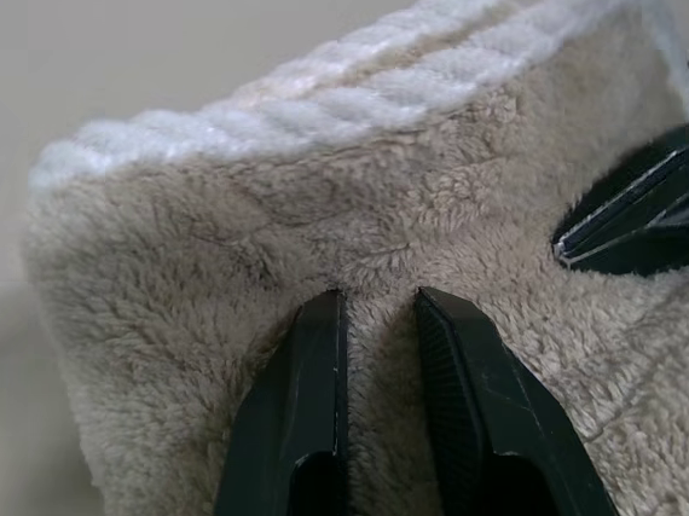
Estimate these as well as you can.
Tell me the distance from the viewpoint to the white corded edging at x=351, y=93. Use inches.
4.0 inches
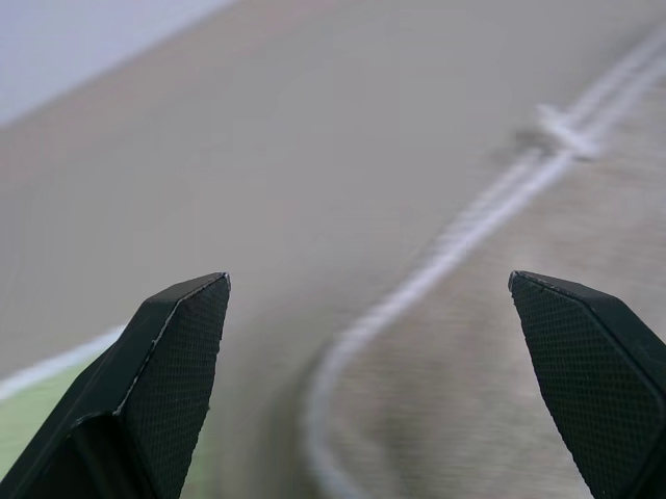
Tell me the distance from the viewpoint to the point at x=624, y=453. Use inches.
2.5 inches
